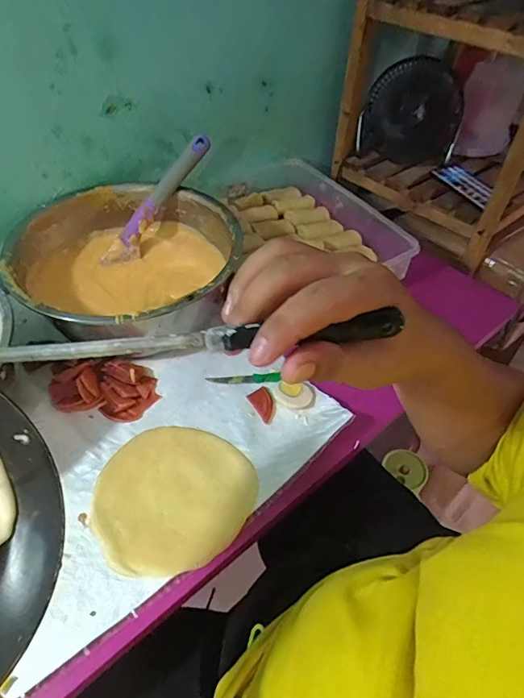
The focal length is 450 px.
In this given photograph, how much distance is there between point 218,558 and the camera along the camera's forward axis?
0.456m

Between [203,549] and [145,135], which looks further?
[145,135]

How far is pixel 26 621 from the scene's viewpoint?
0.257 m

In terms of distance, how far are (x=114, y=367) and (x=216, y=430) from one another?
0.520 ft

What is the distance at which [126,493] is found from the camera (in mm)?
492

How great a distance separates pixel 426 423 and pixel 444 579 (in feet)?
0.447

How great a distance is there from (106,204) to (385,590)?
64.7 centimetres

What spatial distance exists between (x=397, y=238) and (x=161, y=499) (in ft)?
1.778

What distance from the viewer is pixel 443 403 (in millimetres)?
351

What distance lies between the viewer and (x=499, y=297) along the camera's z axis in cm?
77.4

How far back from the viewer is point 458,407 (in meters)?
0.356

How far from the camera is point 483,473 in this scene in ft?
1.356

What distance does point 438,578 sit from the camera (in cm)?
28.2

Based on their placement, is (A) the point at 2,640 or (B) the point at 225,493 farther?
(B) the point at 225,493

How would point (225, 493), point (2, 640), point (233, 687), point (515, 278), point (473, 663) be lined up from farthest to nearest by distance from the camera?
point (515, 278) > point (225, 493) > point (233, 687) > point (2, 640) > point (473, 663)

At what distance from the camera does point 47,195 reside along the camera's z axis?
0.668 metres

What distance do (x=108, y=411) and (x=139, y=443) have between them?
6.4 cm

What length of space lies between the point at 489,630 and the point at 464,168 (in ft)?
2.883

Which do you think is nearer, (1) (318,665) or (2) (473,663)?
(2) (473,663)

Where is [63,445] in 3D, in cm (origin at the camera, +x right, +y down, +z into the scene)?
(-23.4, 11.3, 53.2)

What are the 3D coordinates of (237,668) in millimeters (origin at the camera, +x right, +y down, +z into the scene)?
(-23, 297, 420)

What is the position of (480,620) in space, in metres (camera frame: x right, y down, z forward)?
(0.115, 0.142, 0.237)

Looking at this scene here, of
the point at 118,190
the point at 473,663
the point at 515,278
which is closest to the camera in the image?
the point at 473,663
